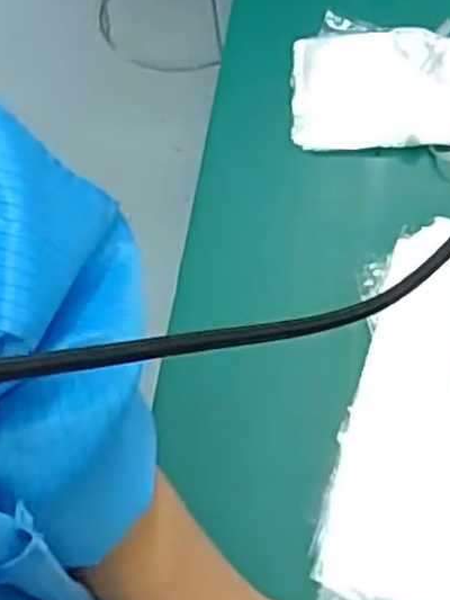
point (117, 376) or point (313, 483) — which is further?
point (313, 483)

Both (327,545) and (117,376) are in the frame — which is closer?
(117,376)

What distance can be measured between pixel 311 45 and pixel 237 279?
0.22 meters

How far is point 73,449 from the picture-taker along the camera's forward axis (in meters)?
0.31

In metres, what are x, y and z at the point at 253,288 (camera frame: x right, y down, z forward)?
(0.020, -0.008, 0.579)

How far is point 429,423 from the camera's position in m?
0.50

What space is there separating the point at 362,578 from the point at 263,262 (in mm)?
215

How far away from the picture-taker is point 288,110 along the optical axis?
2.169 feet

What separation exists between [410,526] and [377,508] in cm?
2.0

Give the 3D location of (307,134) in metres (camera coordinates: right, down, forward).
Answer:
(0.063, -0.126, 0.648)

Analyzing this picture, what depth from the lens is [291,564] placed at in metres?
0.48

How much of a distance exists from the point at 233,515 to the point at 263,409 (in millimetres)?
65

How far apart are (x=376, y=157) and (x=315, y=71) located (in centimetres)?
8.9

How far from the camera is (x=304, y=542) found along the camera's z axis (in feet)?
1.58

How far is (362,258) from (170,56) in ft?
4.62

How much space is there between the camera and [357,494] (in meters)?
0.49

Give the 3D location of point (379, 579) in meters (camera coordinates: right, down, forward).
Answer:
(0.084, 0.150, 0.468)

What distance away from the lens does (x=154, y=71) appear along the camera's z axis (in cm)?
186.9

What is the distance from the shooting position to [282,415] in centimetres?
52.2

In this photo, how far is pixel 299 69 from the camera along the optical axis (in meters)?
0.66
